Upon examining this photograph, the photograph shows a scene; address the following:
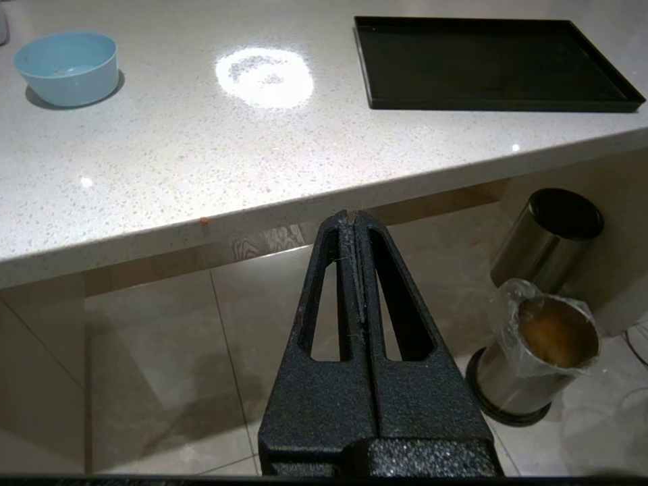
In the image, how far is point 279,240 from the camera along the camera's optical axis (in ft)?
5.114

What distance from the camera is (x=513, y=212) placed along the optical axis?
1.681 metres

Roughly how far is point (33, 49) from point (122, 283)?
0.982 m

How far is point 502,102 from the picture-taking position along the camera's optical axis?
0.563 meters

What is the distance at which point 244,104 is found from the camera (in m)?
0.557

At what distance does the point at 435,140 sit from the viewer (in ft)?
1.723

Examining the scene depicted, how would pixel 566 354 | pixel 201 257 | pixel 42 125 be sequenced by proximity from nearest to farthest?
1. pixel 42 125
2. pixel 566 354
3. pixel 201 257

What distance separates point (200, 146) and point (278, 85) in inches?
6.45

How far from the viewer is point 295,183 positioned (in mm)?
462

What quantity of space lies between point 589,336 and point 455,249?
61.4 centimetres

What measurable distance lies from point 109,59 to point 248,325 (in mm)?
929

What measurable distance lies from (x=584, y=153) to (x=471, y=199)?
1.245 meters

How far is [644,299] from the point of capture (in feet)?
4.107

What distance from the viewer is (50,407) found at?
862 mm

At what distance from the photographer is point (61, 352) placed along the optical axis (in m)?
0.986

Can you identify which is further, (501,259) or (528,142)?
(501,259)

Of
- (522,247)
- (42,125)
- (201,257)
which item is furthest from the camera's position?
(201,257)

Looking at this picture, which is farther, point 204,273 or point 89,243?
point 204,273

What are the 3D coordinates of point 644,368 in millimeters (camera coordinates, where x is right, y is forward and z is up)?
(947, 1311, -370)

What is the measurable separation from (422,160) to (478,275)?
1129 millimetres

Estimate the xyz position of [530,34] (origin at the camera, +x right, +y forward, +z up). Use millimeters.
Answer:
(338, 732, 342)

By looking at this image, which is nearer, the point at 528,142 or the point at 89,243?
the point at 89,243

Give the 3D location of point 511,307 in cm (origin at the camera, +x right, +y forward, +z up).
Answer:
(44.2, 105.1, -15.3)
